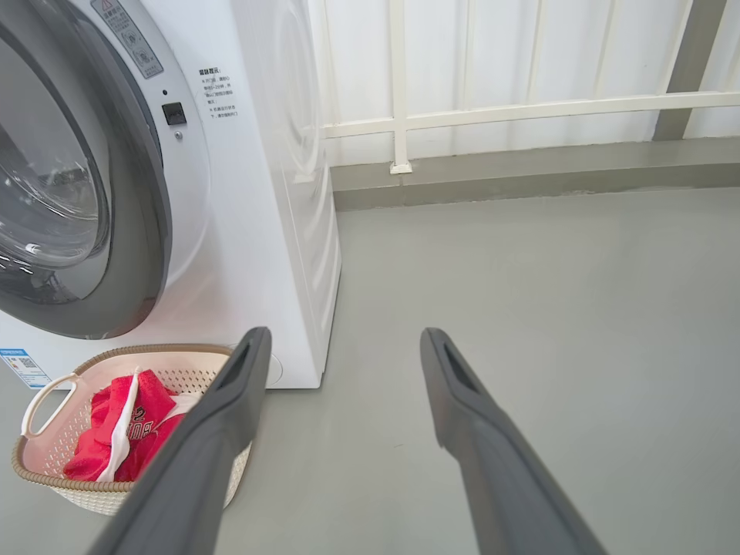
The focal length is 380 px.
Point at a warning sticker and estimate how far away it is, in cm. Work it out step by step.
Location: (16, 357)
Edges: (9, 349), (43, 386)
Apparent span = √((43 − 9)² + (386 − 349)²) = 50 px
Actual span ≈ 9.7 cm
Depth = focal length × actual span / apparent span = 380 × 9.7 / 50 = 73.7 cm
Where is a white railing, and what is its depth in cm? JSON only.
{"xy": [527, 110], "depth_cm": 121.8}
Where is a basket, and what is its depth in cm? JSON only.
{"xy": [184, 364], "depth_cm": 63.8}
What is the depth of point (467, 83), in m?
1.24
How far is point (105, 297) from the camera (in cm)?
50.0
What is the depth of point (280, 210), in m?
0.47
